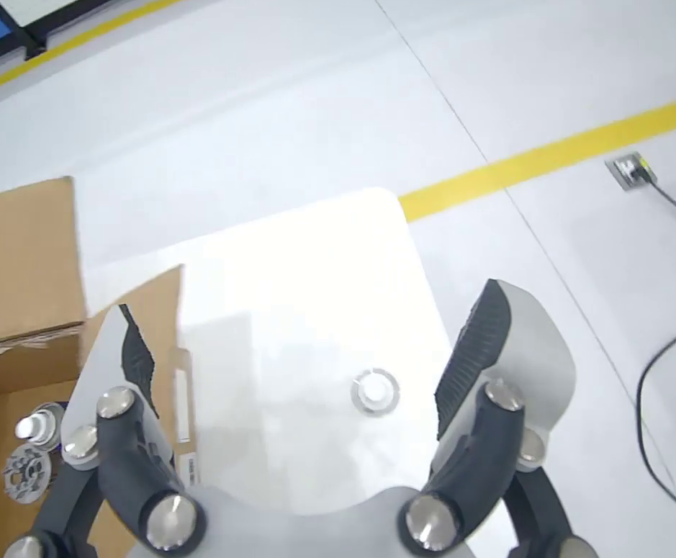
The estimated depth of the point at x=4, y=353 from the camera is 263 mm.
The point at x=559, y=354 lies at roughly 86 mm from the camera.
The camera is separated from the point at x=125, y=415 by 75 mm.
As the crow flies, the point at x=559, y=354 to the point at x=4, y=353 is 374 mm.
The depth of the point at x=368, y=263 exceeds that of the point at x=544, y=495 by 325 mm.
The distance from the camera to the point at x=128, y=412 comes out to 75 mm.
